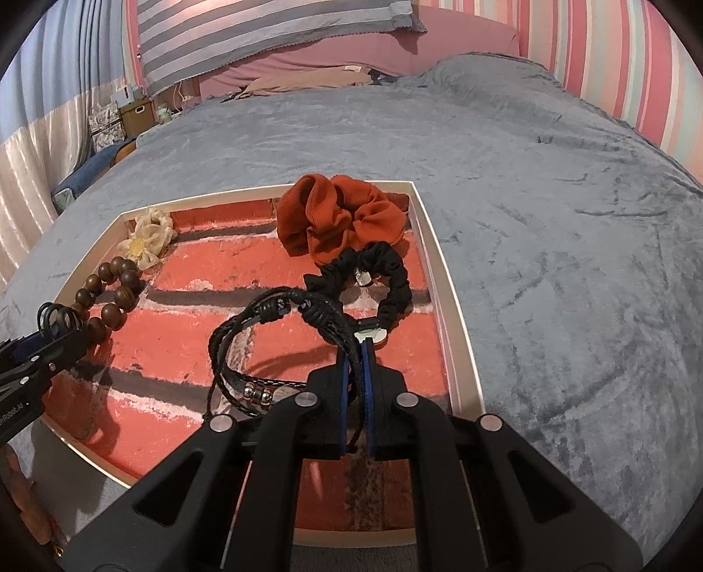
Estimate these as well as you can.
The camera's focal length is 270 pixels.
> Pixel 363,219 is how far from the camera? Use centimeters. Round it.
19
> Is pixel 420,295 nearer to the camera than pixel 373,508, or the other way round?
pixel 373,508
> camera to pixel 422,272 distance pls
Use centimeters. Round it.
19
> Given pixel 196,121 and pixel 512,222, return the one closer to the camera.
pixel 512,222
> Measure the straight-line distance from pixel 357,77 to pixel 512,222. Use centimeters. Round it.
130
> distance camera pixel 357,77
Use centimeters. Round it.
110
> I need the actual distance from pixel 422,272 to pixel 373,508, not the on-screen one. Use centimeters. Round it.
15
